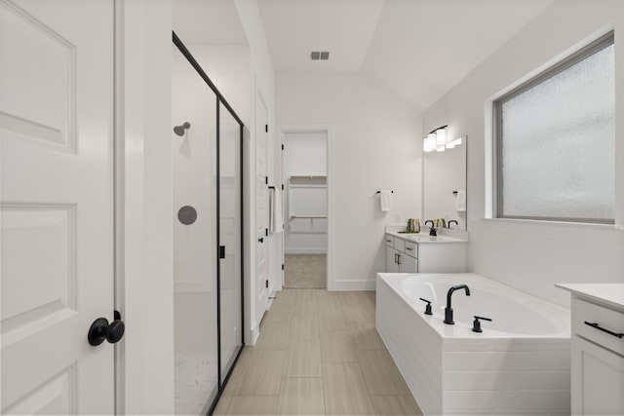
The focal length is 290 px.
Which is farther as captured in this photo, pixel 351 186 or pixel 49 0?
pixel 351 186

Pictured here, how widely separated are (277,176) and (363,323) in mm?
2121

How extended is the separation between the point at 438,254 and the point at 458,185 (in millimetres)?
800

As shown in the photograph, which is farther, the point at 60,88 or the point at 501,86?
the point at 501,86

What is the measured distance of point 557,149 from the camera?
2.08 metres

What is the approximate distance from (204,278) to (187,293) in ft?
0.60

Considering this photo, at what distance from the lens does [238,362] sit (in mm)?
2186

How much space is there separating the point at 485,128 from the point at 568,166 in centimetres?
92

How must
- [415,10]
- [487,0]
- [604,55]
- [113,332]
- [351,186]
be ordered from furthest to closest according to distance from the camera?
[351,186] > [415,10] > [487,0] > [604,55] > [113,332]

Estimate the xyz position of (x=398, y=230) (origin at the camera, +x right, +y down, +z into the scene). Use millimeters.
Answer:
(1201, 312, 4105)

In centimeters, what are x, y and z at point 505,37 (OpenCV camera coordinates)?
(155, -137, 236)

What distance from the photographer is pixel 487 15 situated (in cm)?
226

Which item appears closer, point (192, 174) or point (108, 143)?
point (108, 143)

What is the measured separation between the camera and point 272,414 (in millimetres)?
1640

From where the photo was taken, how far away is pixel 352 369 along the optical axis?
209 cm

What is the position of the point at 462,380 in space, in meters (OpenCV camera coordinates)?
(0.74, 0.85, 1.46)

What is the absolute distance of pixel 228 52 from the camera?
2320 mm

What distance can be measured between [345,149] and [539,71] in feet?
7.57

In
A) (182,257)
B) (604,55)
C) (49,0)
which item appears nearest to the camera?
(49,0)

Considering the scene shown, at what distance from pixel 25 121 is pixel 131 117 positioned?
0.26m

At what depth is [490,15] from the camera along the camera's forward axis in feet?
7.38

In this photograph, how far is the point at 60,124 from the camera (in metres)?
0.57

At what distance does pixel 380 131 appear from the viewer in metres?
4.15
